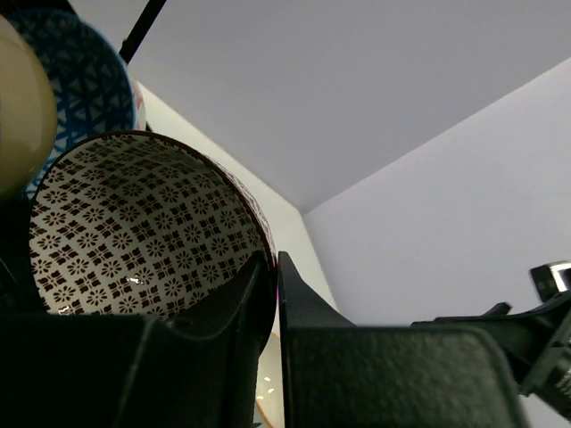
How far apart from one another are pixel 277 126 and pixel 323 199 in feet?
1.086

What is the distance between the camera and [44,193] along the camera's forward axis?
0.164 meters

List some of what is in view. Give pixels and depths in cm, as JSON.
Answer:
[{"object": "patterned bowl", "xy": [135, 232], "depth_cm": 18.6}]

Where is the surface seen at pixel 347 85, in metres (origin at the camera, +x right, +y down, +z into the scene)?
(0.127, -0.263, 0.697)

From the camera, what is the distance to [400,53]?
2.200 ft

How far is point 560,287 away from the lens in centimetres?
35.5

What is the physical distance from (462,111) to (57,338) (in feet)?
3.268

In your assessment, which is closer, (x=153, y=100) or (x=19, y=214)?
(x=19, y=214)

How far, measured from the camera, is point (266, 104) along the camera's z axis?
677 mm

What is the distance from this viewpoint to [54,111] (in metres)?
0.172

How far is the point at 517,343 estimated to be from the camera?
11.89 inches

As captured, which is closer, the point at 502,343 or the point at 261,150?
the point at 502,343

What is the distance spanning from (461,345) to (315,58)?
2.183ft

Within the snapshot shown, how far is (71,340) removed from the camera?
33 millimetres

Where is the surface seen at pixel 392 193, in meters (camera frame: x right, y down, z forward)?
(0.286, -0.062, 0.925)

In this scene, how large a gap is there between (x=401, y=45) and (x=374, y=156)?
30.5cm

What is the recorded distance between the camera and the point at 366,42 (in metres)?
0.631

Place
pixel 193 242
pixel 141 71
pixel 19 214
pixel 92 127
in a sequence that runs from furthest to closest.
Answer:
pixel 141 71 → pixel 92 127 → pixel 19 214 → pixel 193 242
